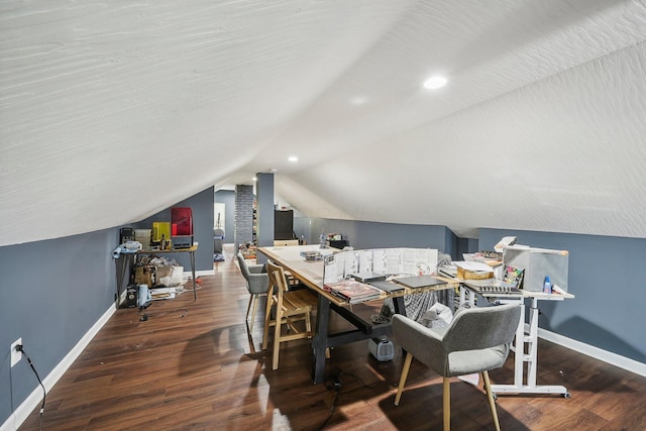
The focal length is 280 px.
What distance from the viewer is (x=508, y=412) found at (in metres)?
1.87

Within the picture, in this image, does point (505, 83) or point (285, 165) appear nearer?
point (505, 83)

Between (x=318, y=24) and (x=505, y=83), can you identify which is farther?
(x=505, y=83)

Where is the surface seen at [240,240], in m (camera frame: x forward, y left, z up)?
(8.34, 2.42, -0.74)

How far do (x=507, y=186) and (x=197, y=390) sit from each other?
10.4ft

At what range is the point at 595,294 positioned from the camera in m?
2.64

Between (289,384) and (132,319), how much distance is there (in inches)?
92.6

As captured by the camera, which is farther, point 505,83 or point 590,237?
point 590,237

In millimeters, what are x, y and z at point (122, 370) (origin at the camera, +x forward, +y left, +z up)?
(2285, 1619, -1256)

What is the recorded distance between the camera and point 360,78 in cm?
185

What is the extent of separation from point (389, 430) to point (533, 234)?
8.76 feet

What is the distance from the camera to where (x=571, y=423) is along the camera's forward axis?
69.8 inches

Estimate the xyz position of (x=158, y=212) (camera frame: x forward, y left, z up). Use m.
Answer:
(5.17, 3.00, 0.06)

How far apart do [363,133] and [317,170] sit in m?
2.09

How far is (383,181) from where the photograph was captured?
4.08 m

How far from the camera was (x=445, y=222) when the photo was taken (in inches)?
161

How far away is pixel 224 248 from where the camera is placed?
9633 millimetres

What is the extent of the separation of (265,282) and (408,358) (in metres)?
1.64

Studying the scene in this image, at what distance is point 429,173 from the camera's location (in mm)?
3279

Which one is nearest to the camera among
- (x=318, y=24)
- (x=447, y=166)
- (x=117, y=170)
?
(x=318, y=24)

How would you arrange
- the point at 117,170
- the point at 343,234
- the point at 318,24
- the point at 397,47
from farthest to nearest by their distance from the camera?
1. the point at 343,234
2. the point at 397,47
3. the point at 117,170
4. the point at 318,24

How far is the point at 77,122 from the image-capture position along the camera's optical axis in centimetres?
63

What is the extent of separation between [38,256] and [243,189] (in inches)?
258
